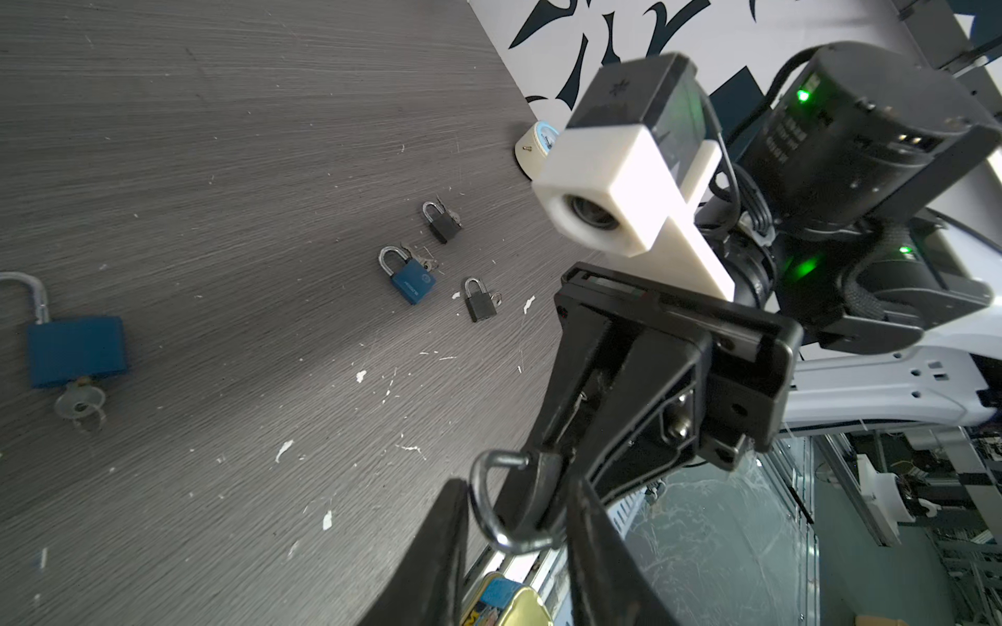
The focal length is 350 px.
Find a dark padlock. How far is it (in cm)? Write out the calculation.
Location: (481, 303)
Edge pixels: (476, 279), (489, 317)
Span in pixels = √((489 − 476)² + (317 − 279)²) = 40 px
True span ≈ 5.0 cm
Depth = focal length × true span ÷ span in pixels = 350 × 5.0 ÷ 40 = 43.8 cm
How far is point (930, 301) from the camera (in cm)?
18.6
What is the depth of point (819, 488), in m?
0.84
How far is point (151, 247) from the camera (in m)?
0.26
